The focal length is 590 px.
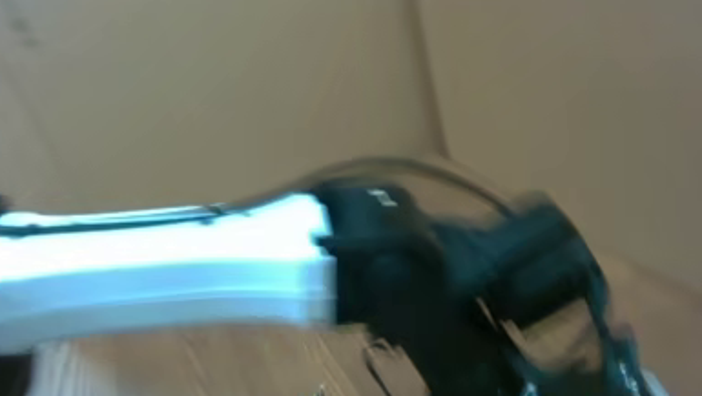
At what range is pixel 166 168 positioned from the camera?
38.46 inches

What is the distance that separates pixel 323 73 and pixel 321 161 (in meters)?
0.16

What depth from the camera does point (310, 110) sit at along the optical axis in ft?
3.41

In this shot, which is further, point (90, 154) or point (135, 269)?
point (90, 154)

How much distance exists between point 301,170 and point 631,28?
62.2 centimetres

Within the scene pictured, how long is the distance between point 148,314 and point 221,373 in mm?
526

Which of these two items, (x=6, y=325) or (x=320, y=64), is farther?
(x=320, y=64)

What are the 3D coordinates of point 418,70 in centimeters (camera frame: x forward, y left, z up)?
(106.1, -11.9, 22.6)

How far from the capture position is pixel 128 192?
3.171ft

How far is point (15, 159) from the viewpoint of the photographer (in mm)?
880

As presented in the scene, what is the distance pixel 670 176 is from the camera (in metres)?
0.63

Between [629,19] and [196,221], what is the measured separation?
492 mm

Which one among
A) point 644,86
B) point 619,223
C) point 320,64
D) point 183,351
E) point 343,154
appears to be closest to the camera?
point 644,86

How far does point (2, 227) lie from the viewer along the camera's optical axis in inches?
12.29

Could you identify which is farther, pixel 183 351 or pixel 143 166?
pixel 143 166

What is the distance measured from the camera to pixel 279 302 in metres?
0.31

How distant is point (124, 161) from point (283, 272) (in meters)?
0.72

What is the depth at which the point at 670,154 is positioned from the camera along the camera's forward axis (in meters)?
0.61

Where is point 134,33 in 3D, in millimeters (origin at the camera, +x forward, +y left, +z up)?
(879, 320, 242)

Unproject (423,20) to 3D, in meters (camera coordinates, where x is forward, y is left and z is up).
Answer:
(0.980, -0.119, 0.288)

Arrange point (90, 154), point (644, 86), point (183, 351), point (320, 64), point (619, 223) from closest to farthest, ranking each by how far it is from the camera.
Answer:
point (644, 86) → point (619, 223) → point (183, 351) → point (90, 154) → point (320, 64)

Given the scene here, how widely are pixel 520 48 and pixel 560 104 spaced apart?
9.3cm

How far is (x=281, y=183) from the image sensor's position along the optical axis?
1078 millimetres
